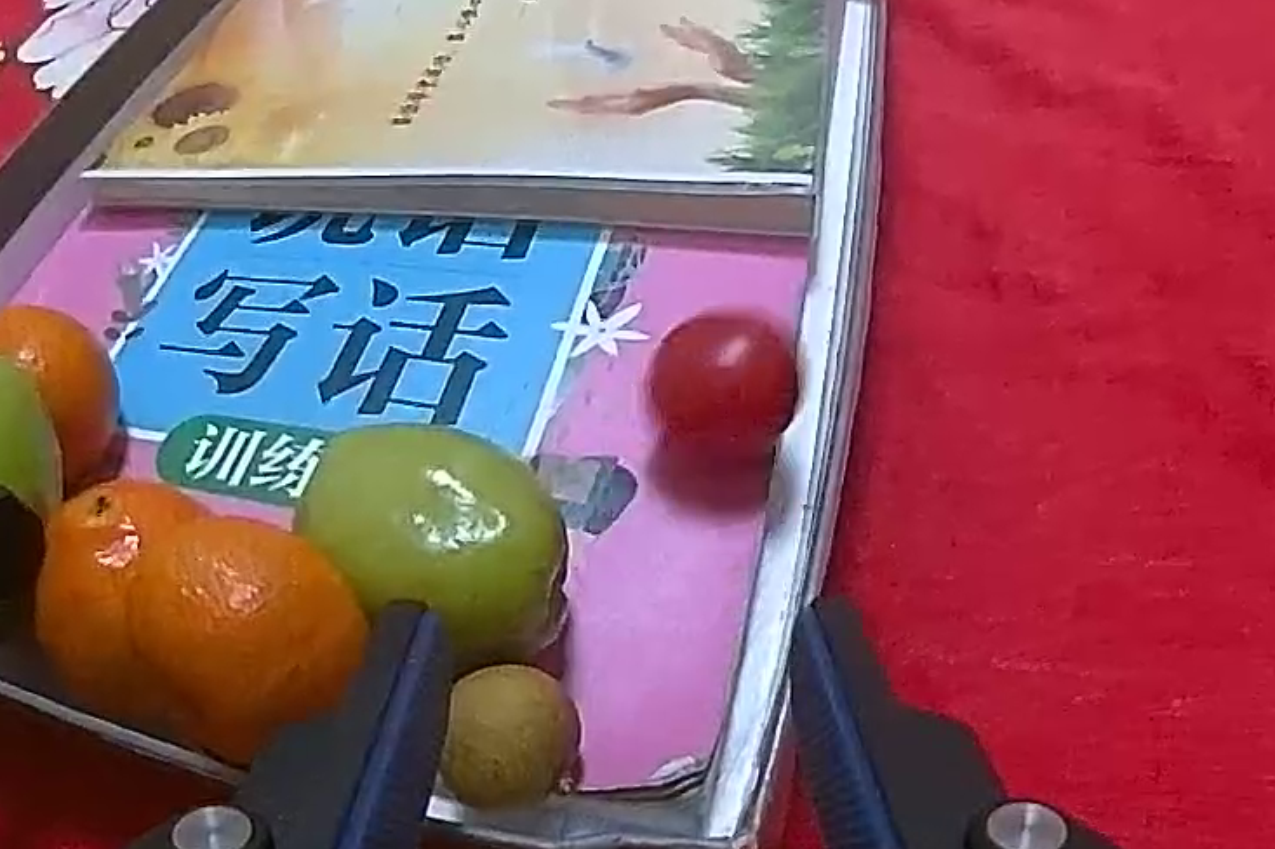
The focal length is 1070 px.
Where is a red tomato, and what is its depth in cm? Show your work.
Pixel: (722, 369)
Opposite edges: (723, 312), (723, 456)
Span in the image = 456 - 312 = 144 px
Actual span ≈ 2.6 cm
Distance from the camera = focal length × actual span / span in the image = 1070 × 2.6 / 144 = 19.3 cm
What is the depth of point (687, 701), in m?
0.17
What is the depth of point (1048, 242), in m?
0.23
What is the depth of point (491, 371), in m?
0.23
